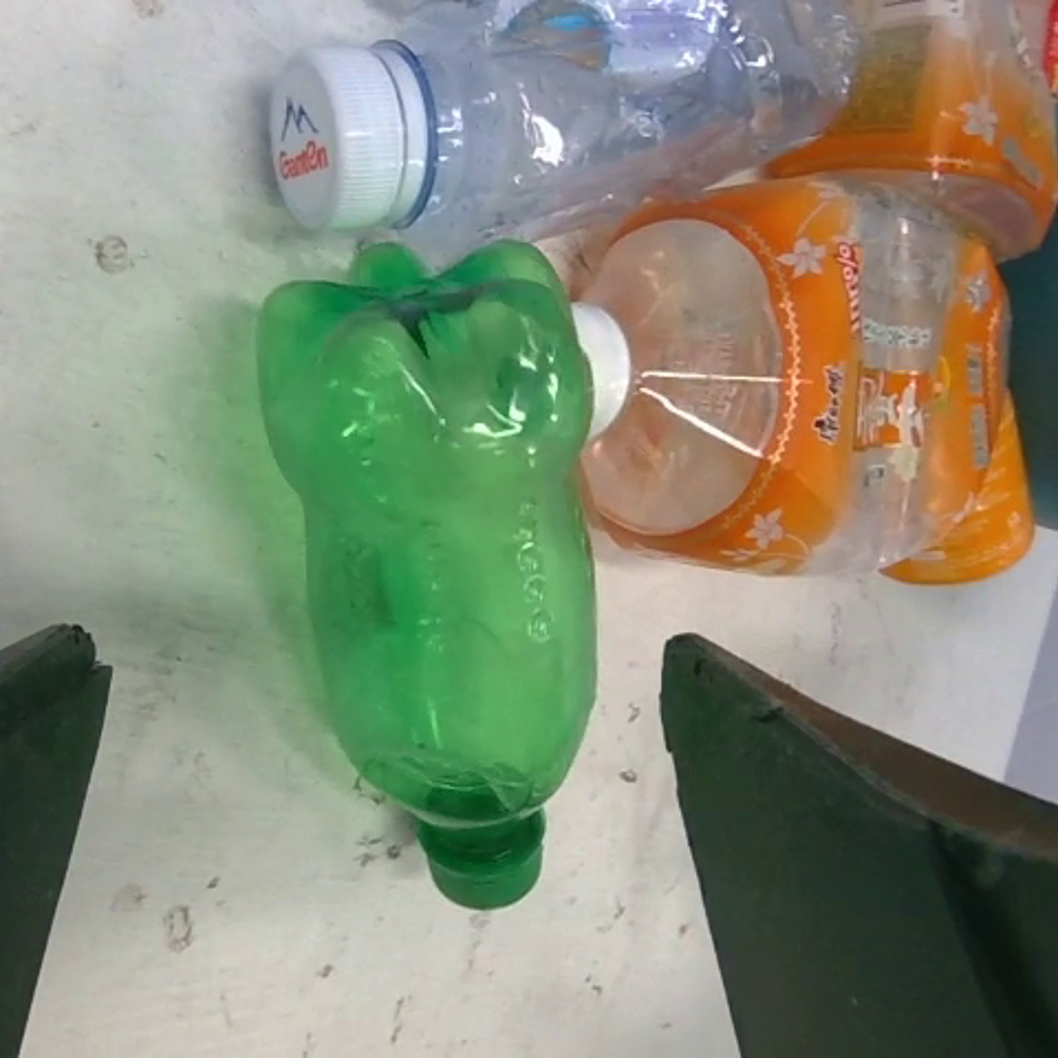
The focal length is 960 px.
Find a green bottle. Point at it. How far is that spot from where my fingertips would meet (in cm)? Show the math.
Where the fingertips would meet: at (375, 649), depth ≈ 14.9 cm
Green bottle: at (424, 373), depth ≈ 15.8 cm
Forward = object depth − fingertip depth = 15.8 − 14.9 = 0.9 cm
Right of the fingertips ≈ 0.8 cm
Down from the fingertips ≈ -4.5 cm
Distance = √(forward² + right² + down²) = √(0.9² + 0.8² + (-4.5)²) = 4.7 cm
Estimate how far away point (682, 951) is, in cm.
38.4
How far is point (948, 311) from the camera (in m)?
0.286
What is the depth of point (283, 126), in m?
0.179
